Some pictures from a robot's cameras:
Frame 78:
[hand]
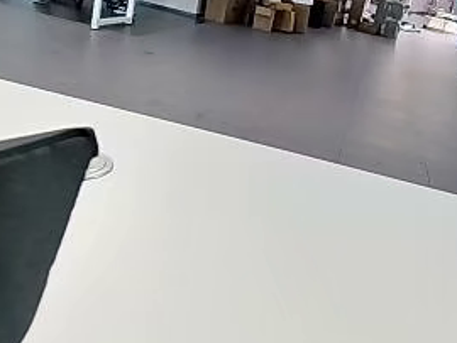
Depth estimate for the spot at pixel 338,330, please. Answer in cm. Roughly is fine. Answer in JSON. {"answer_cm": 28}
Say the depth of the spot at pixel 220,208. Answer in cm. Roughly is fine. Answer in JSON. {"answer_cm": 39}
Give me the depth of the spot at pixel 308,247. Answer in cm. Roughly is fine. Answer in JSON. {"answer_cm": 36}
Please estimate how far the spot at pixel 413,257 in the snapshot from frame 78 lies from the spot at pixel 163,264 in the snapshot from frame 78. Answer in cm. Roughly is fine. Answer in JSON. {"answer_cm": 17}
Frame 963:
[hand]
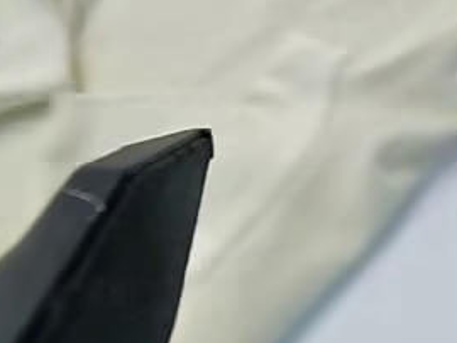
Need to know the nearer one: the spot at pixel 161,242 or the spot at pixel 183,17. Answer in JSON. {"answer": "spot at pixel 161,242"}
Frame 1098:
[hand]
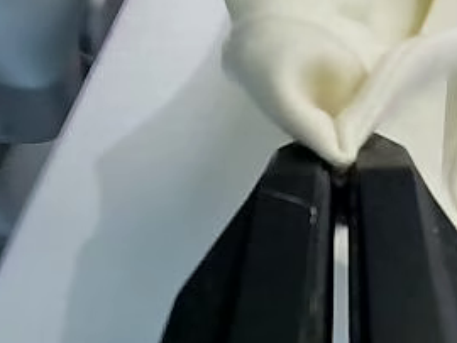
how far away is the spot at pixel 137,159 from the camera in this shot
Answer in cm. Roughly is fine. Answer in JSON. {"answer_cm": 15}
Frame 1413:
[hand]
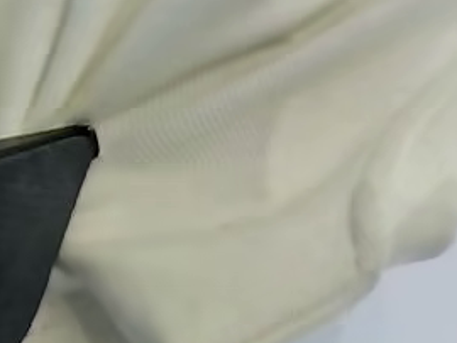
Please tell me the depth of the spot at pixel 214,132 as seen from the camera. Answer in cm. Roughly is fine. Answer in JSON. {"answer_cm": 11}
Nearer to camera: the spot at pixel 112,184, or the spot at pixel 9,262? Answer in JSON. {"answer": "spot at pixel 9,262"}
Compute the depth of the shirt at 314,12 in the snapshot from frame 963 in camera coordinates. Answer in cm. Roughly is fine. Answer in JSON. {"answer_cm": 21}
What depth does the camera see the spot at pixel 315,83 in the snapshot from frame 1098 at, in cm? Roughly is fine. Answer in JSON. {"answer_cm": 9}
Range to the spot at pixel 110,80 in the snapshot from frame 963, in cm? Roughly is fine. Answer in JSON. {"answer_cm": 24}
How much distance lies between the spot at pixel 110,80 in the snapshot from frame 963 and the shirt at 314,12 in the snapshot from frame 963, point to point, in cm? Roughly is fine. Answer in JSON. {"answer_cm": 9}
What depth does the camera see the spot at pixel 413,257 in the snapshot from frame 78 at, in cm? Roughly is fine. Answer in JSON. {"answer_cm": 36}
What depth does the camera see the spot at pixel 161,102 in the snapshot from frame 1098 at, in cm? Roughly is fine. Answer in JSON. {"answer_cm": 15}
